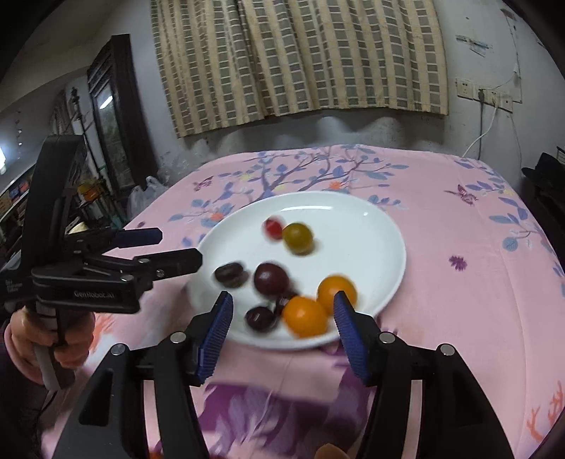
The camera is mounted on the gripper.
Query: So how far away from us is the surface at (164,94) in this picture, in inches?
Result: Roughly 40.0in.
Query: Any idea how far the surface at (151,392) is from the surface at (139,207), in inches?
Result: Roughly 46.5in.
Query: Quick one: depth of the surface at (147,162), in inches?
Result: Roughly 51.2in.
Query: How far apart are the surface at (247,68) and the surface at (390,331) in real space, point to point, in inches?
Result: Roughly 37.6in.
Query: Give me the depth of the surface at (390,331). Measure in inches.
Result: Roughly 6.7in.
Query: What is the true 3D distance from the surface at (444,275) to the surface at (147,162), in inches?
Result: Roughly 68.2in.
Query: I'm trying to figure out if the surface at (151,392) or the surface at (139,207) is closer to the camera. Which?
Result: The surface at (151,392).
